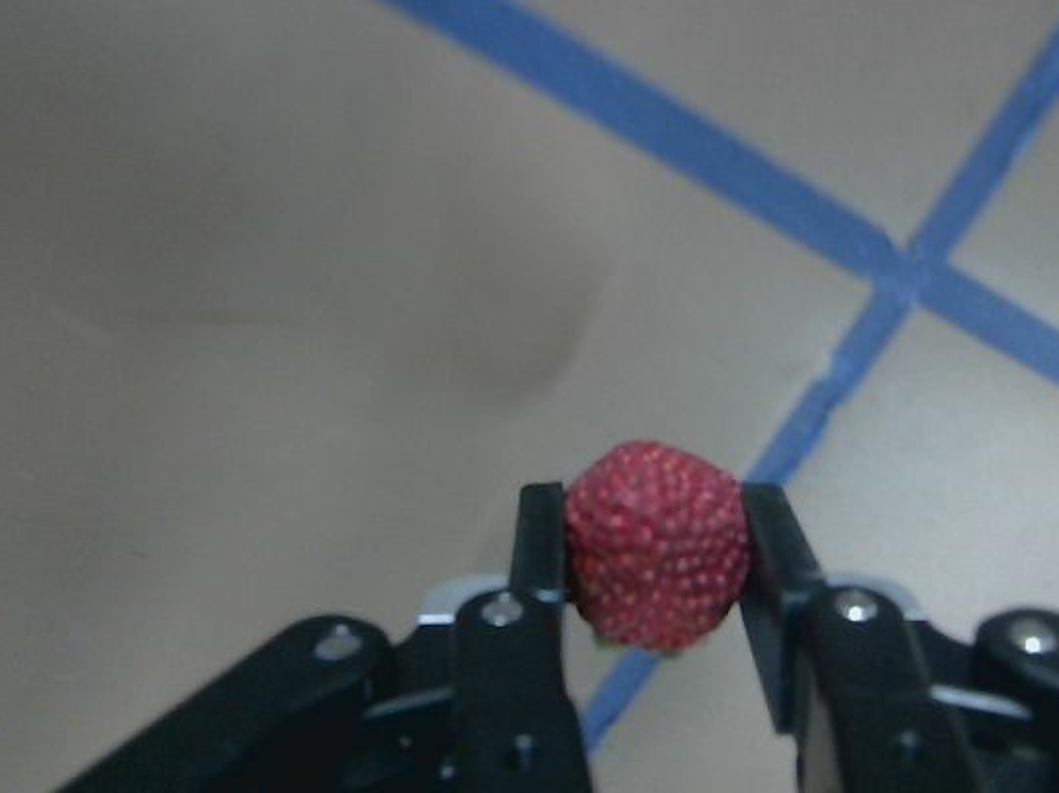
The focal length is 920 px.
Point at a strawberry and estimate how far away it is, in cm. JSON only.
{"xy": [656, 517], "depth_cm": 13.4}
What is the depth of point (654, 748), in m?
0.22
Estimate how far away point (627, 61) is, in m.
0.15
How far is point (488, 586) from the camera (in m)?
0.13
